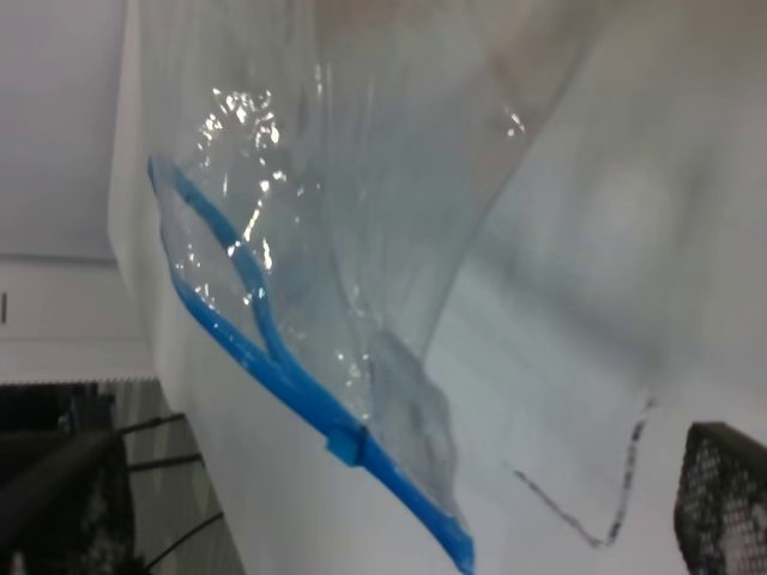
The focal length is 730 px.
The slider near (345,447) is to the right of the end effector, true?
no
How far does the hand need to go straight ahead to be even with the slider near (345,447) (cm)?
5.0
